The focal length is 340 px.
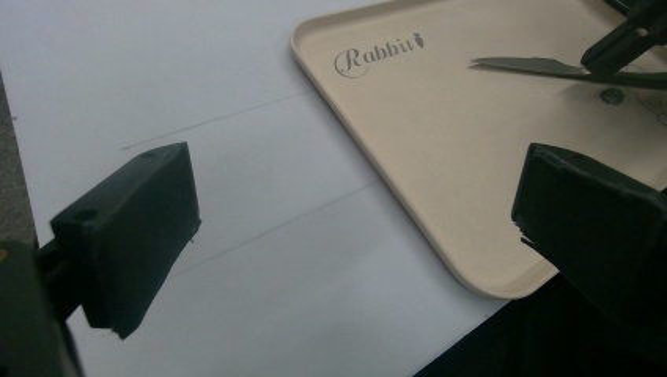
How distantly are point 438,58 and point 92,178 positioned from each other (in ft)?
0.926

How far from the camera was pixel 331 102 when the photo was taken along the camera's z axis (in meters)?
0.252

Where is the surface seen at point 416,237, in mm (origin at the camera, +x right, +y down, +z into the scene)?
(52, 31, 215)

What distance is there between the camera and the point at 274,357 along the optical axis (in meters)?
0.168

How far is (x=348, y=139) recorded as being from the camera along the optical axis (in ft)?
0.808

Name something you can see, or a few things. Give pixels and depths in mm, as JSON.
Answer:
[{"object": "tray", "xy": [409, 157], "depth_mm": 244}, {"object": "knife", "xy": [534, 66], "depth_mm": 322}]

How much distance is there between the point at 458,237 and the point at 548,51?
25.2 centimetres

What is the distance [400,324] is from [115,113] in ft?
0.730

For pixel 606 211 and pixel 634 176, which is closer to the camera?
pixel 606 211

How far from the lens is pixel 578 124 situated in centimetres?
29.3

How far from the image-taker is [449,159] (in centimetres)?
24.9

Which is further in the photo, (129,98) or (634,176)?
(634,176)

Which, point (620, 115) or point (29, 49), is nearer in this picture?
point (29, 49)

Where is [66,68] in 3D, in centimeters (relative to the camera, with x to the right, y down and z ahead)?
(-18.6, -8.4, 23.6)

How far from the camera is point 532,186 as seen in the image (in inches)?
3.32

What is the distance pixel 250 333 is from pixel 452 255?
0.413 ft

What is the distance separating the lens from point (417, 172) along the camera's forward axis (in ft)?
0.785

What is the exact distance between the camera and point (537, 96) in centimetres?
30.2
